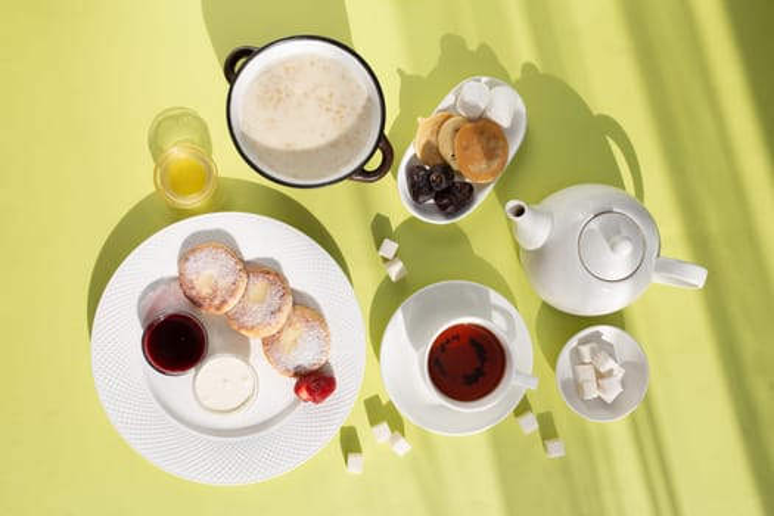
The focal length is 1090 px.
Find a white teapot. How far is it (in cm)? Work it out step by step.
Location: (594, 249)
Edges: (513, 227), (703, 280)
Span in pixels = √((703 − 513)² + (280 − 227)²) = 197 px
Actual span ≈ 18.6 cm
Depth = focal length × actual span ÷ span in pixels = 1090 × 18.6 ÷ 197 = 102.9 cm
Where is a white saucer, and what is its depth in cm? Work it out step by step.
Location: (419, 335)
Edges: (420, 426), (472, 283)
Span in pixels = √((472 − 420)² + (426 − 283)²) = 152 px
Actual span ≈ 15.3 cm
Depth = focal length × actual span ÷ span in pixels = 1090 × 15.3 ÷ 152 = 109.7 cm
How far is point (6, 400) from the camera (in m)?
1.10
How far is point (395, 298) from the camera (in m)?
1.13
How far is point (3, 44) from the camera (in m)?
1.12
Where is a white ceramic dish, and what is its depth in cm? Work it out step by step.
Location: (274, 401)
Edges: (130, 443), (336, 266)
Span in pixels = √((336 − 130)² + (443 − 266)²) = 272 px
Actual span ≈ 27.1 cm
Depth = focal length × actual span ÷ span in pixels = 1090 × 27.1 ÷ 272 = 108.6 cm
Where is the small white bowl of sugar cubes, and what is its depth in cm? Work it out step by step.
Location: (602, 373)
Edges: (594, 326), (609, 420)
Span in pixels = √((609 − 594)² + (420 − 326)²) = 95 px
Actual span ≈ 9.7 cm
Depth = focal length × actual span ÷ span in pixels = 1090 × 9.7 ÷ 95 = 111.3 cm
